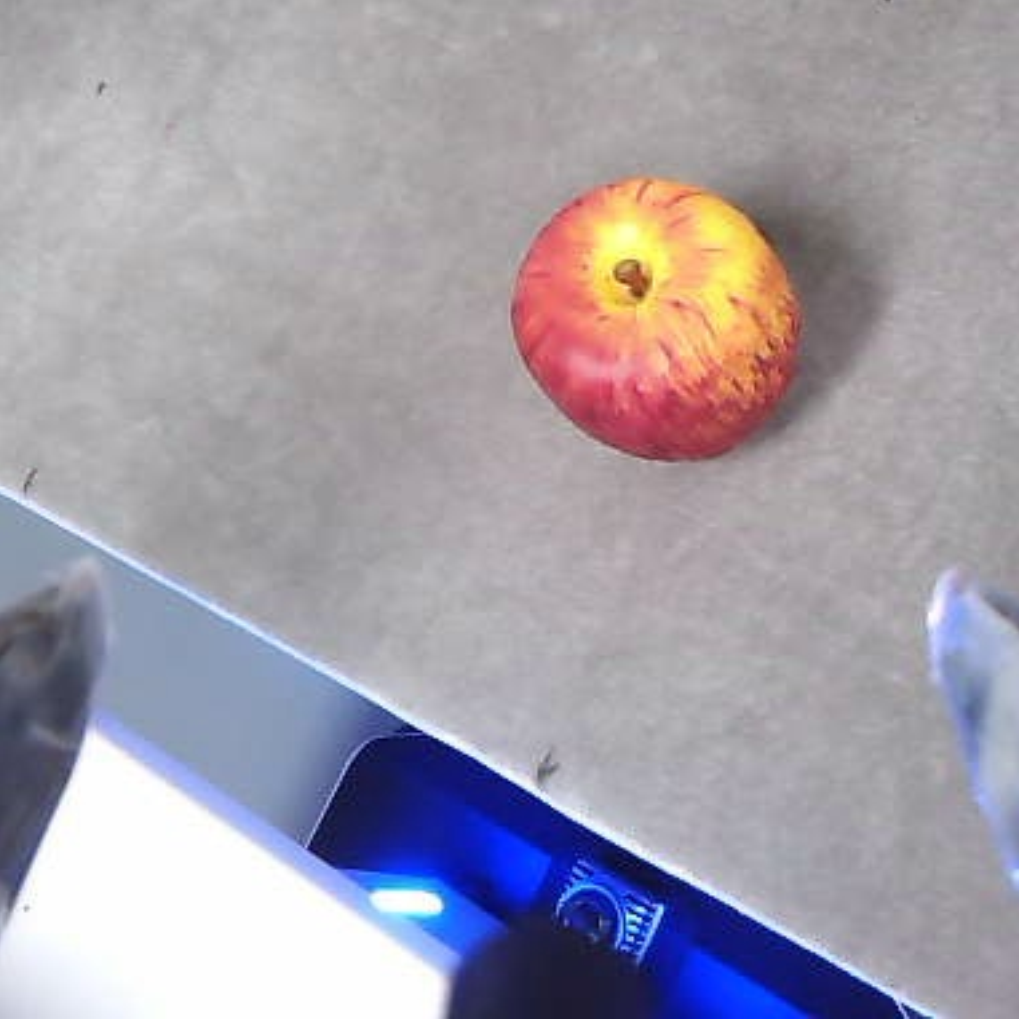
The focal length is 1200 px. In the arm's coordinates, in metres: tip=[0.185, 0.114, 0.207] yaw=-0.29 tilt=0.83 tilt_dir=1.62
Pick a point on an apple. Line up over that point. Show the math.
Apple: at (653, 298)
Spot straight below the gripper: (788, 770)
Gap right in the image ≈ -0.016 m
Gap up in the image ≈ 0.105 m
Image right, in the arm's axes = (cos(yaw), sin(yaw)) = (cos(-0.29), sin(-0.29)) = (0.958, -0.286)
Image up, in the arm's axes = (-sin(yaw), cos(yaw)) = (0.286, 0.958)
Move = gap right · image right + gap up · image up = -0.016 · (0.958, -0.286) + 0.105 · (0.286, 0.958) = (0.015, 0.105) m
Goal = tip + move = (0.185, 0.114) + (0.015, 0.105) = (0.200, 0.219) m
Distance to move = √(0.015² + 0.105²) = 0.106 m
Lined up before the move (within 0.02 m)? 0.106 ≥ 0.02, so no
